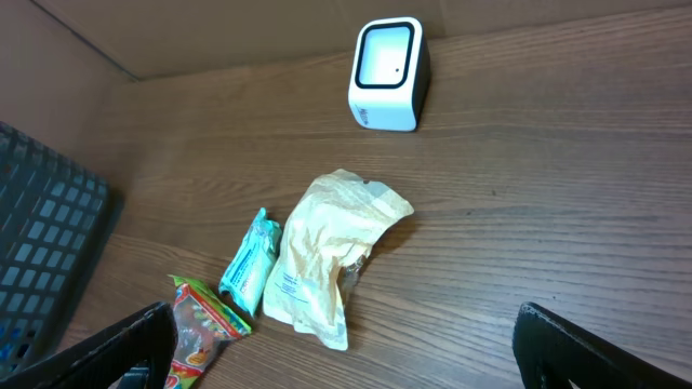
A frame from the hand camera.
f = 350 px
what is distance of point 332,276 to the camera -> Its depth is about 38.6 cm.
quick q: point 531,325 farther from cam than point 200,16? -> no
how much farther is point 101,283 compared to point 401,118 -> Just about 16.2 cm.
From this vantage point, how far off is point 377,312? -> 39.1 cm or so.
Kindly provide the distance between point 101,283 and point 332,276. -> About 48.2 cm apart.
